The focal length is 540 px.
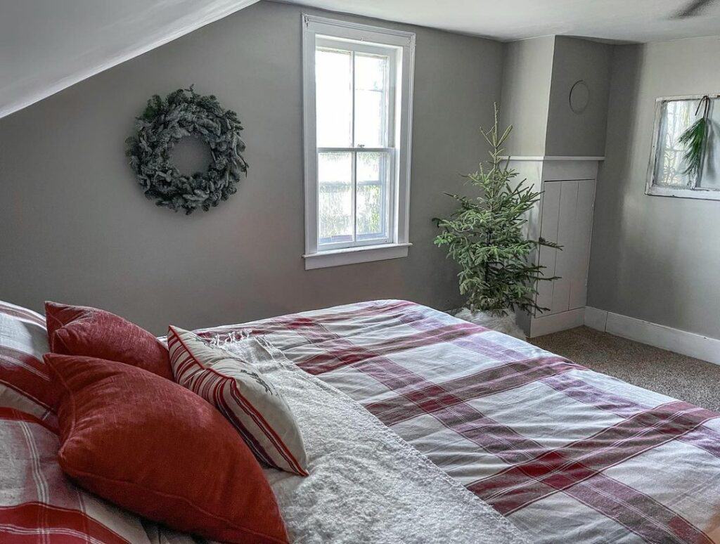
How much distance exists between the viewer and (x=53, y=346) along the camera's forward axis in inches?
51.2

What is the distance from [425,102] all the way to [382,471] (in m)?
3.18

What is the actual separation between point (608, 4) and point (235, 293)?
2724 mm

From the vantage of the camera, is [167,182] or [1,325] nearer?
[1,325]

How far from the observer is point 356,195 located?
3.80 metres

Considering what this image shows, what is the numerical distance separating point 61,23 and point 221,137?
2.39 metres

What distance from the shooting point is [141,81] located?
2879 mm

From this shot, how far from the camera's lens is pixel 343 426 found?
1438 millimetres

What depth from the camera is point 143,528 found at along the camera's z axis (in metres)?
0.98

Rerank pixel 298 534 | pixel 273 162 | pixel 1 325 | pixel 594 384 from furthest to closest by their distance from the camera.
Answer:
pixel 273 162 → pixel 594 384 → pixel 1 325 → pixel 298 534

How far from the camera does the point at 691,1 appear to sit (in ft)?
9.34

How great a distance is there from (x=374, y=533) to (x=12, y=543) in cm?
62

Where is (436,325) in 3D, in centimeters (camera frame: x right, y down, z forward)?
(33, 23, 231)

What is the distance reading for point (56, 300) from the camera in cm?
286

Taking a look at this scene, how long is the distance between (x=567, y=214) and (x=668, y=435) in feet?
10.2

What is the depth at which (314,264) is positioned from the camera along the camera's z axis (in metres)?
3.63

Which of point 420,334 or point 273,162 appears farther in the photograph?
point 273,162

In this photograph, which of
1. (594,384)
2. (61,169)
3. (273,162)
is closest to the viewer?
(594,384)

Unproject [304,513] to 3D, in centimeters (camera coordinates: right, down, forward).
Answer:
(-11, 50, 112)

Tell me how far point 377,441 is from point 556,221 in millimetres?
3331

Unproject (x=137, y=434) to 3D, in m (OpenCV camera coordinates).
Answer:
(-0.38, 0.28, 0.92)

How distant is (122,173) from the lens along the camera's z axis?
292 cm

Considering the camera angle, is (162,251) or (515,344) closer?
(515,344)
